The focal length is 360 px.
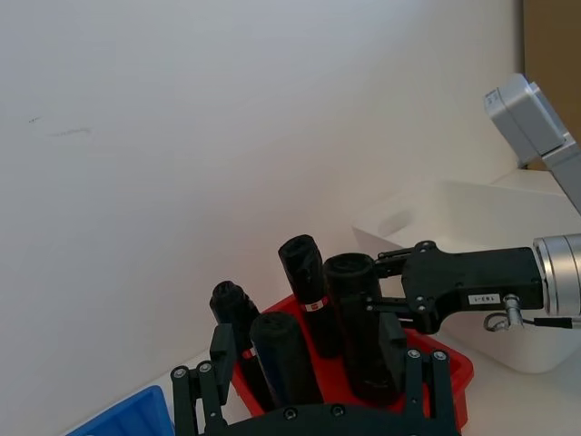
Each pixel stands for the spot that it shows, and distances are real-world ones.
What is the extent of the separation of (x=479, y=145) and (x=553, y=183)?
16.4 centimetres

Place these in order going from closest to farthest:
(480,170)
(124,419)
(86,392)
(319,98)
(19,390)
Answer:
(124,419) → (19,390) → (86,392) → (319,98) → (480,170)

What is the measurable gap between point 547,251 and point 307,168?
37.5 cm

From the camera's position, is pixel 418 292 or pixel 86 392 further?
pixel 86 392

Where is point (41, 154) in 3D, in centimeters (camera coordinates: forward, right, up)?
(40.0, -28.3, 6.5)

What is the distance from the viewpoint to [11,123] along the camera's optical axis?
1.254 feet

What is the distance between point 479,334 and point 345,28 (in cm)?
47.5

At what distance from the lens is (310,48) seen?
0.540 meters

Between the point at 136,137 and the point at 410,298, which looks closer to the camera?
the point at 410,298

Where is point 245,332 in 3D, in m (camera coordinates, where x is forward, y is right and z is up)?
(0.363, -0.047, -0.122)

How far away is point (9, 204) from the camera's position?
1.287 ft

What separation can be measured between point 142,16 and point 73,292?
346mm

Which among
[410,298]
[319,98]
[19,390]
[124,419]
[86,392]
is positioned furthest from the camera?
[319,98]

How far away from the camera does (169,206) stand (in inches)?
18.84

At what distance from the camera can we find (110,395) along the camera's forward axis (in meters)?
0.481

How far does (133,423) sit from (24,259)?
22.3 cm

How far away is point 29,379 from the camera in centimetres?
43.0

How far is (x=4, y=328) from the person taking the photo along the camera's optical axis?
16.10 inches

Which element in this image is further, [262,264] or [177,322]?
[262,264]

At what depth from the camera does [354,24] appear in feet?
1.872

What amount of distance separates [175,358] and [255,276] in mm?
165

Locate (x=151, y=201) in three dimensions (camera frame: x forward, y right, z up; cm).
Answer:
(46.5, -18.4, 1.5)

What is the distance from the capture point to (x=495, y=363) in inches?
15.07
